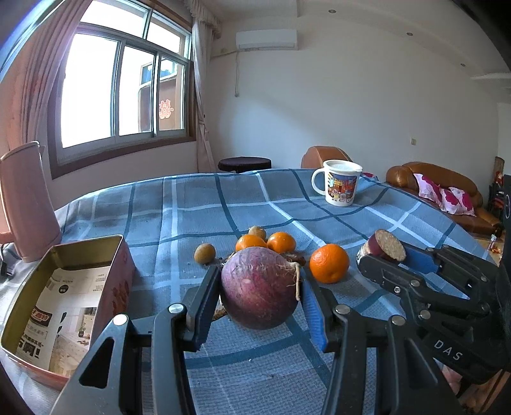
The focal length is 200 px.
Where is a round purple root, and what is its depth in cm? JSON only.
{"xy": [260, 287], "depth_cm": 9.2}
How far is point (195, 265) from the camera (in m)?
0.24
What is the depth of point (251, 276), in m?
0.10
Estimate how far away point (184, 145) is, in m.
2.06
